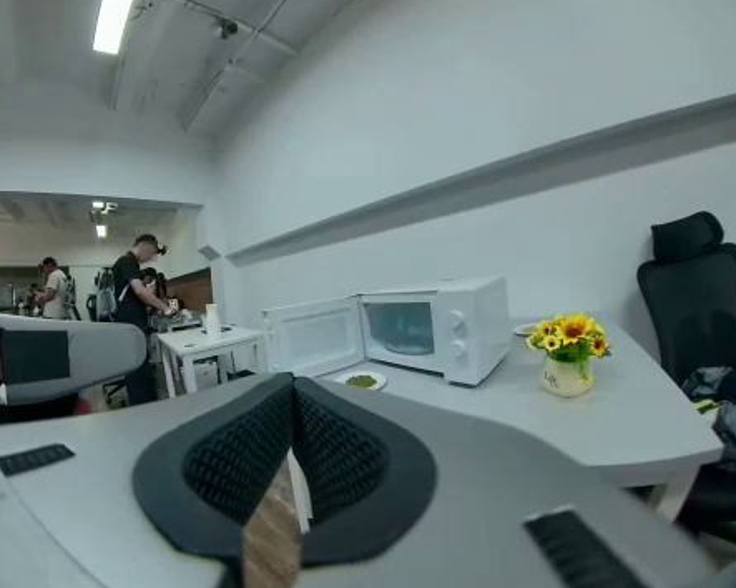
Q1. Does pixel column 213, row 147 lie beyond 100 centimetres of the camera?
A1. yes

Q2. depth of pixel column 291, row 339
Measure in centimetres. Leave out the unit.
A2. 77.3

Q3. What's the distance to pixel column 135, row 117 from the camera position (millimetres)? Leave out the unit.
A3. 1567

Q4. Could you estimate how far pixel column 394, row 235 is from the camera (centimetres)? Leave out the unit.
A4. 151.0

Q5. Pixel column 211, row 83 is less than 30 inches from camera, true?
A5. no

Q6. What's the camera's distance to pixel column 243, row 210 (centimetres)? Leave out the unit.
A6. 220.6

